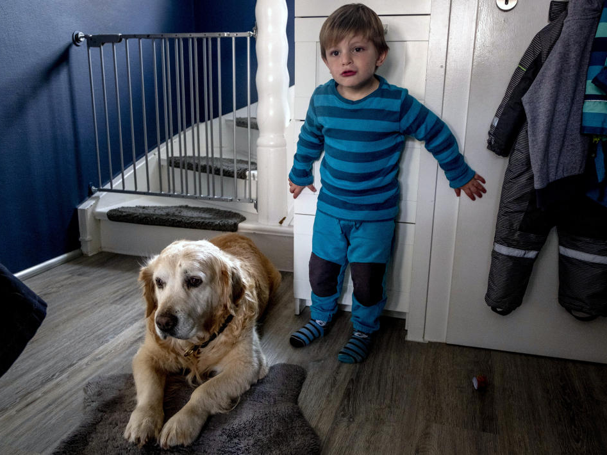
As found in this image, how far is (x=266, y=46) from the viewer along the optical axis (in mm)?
2447

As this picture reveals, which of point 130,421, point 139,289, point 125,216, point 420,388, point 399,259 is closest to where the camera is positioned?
point 130,421

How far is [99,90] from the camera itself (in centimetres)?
288

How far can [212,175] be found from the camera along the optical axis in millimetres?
2902

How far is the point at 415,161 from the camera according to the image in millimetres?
1737

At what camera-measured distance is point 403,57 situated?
5.45 feet

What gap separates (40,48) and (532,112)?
2.28 meters

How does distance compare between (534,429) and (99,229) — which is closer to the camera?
(534,429)

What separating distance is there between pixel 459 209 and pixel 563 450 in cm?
78

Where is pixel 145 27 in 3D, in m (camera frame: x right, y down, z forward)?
(-1.06, -1.34, 3.24)

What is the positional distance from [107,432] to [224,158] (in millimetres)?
2298

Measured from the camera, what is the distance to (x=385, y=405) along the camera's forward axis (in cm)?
146

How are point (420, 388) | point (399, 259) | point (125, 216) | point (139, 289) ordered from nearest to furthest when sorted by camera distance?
point (420, 388) < point (399, 259) < point (139, 289) < point (125, 216)

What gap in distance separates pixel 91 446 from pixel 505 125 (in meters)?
1.47

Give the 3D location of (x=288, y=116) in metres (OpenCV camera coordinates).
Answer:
(-0.08, -0.59, 2.58)

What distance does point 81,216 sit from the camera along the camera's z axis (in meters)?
2.75

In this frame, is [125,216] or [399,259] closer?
[399,259]

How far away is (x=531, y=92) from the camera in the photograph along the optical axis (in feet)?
4.57

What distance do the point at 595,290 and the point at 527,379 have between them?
37 cm

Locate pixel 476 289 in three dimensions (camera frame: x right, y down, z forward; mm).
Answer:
(619, 224, 1729)

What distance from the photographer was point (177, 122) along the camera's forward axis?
3693mm

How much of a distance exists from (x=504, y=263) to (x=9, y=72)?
2.29m

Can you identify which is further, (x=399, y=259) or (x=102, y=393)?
(x=399, y=259)
